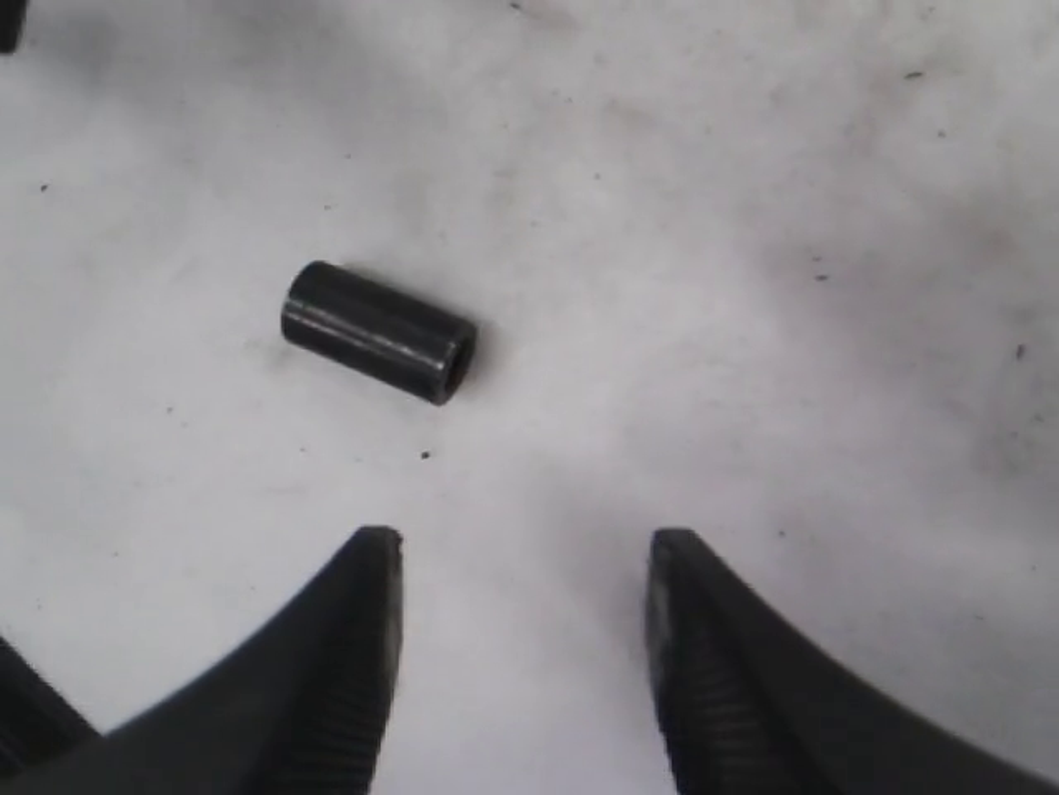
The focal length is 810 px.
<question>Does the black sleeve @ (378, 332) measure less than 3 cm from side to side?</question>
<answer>Yes.</answer>
